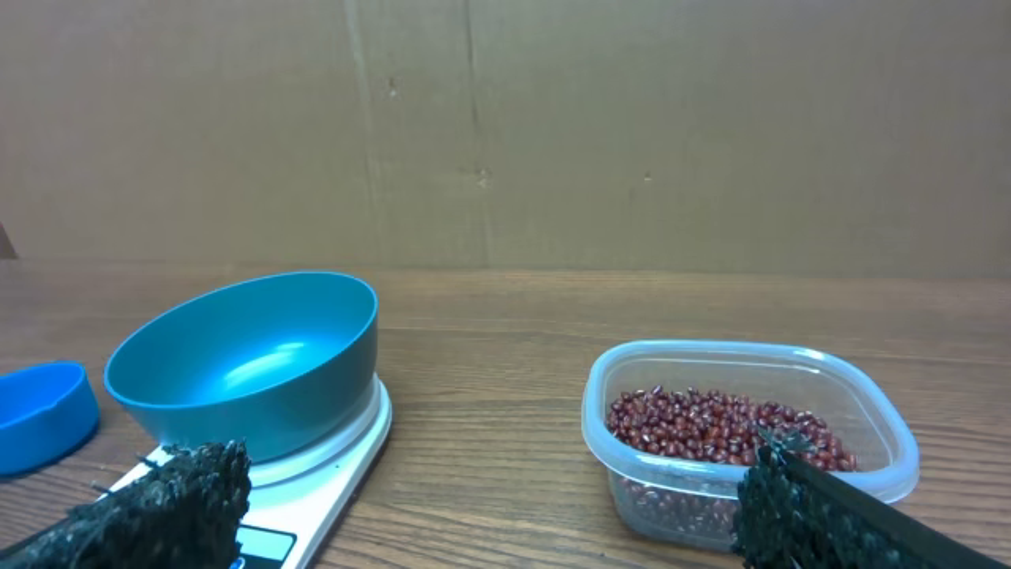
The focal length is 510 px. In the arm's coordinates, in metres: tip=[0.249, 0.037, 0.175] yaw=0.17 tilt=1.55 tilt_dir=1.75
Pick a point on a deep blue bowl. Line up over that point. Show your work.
Deep blue bowl: at (247, 365)
Where the gripper would land: below the image
Error right in the image ≈ -0.214 m
Error up in the image ≈ 0.262 m
Image right, in the arm's axes = (cos(yaw), sin(yaw)) = (cos(0.17), sin(0.17)) = (0.986, 0.169)
Image up, in the arm's axes = (-sin(yaw), cos(yaw)) = (-0.169, 0.986)
Move = error right × image right + error up × image up = -0.214 × (0.986, 0.169) + 0.262 × (-0.169, 0.986) = (-0.255, 0.222) m
Target = tip + move = (0.249, 0.037) + (-0.255, 0.222) = (-0.006, 0.259) m
Distance to move = √((-0.255)² + 0.222²) = 0.338 m
Lined up to begin with (within 0.02 m)? 0.338 ≥ 0.02, so no
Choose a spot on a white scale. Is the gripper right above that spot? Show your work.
White scale: at (307, 482)
Where the gripper would land: below the image
Error right in the image ≈ -0.133 m
Error up in the image ≈ 0.159 m
Image right, in the arm's axes = (cos(yaw), sin(yaw)) = (cos(0.17), sin(0.17)) = (0.986, 0.169)
Image up, in the arm's axes = (-sin(yaw), cos(yaw)) = (-0.169, 0.986)
Move = error right × image right + error up × image up = -0.133 × (0.986, 0.169) + 0.159 × (-0.169, 0.986) = (-0.158, 0.134) m
Target = tip + move = (0.249, 0.037) + (-0.158, 0.134) = (0.091, 0.171) m
Distance to move = √((-0.158)² + 0.134²) = 0.207 m
Lined up (within 0.02 m)? 0.207 ≥ 0.02, so no
